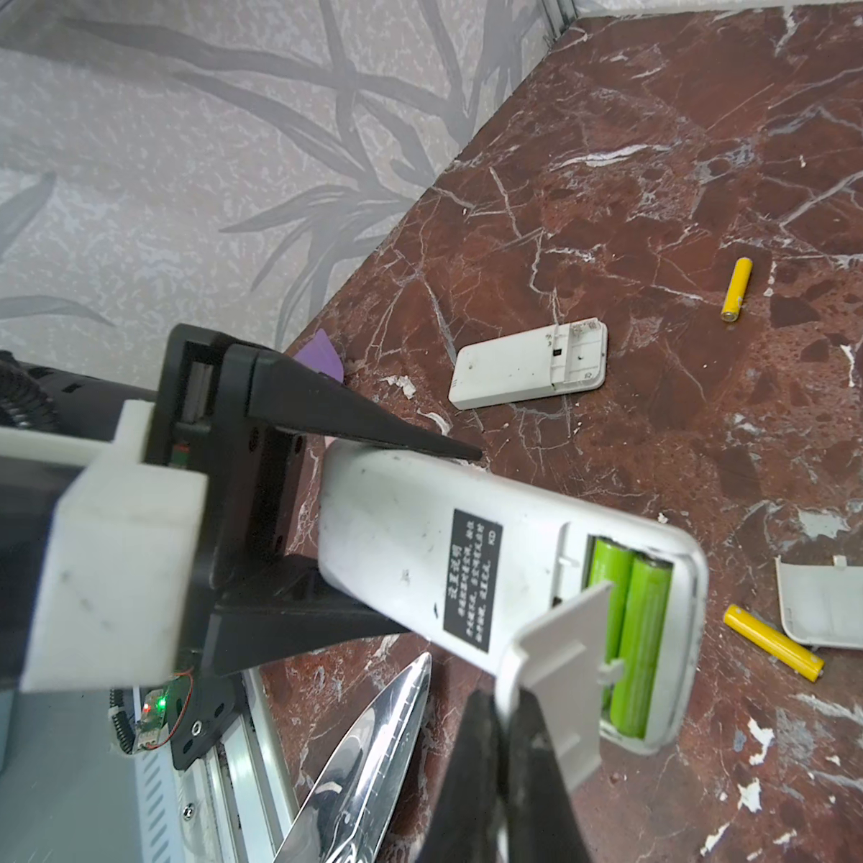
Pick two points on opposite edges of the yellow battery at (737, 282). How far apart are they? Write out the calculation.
Real size ≈ 4.6 cm
Edges: (727, 322), (745, 257)
Size in the image = √((745 − 727)² + (322 − 257)²) = 67 px
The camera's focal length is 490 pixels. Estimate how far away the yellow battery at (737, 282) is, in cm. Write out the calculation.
Depth = focal length × real size / size in the image = 490 × 4.6 / 67 = 33.6 cm
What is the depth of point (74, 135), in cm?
47.5
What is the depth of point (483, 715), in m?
0.084
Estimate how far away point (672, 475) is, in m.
0.298
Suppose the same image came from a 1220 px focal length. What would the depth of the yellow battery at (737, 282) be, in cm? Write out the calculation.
Depth = focal length × real size / size in the image = 1220 × 4.6 / 67 = 83.8 cm
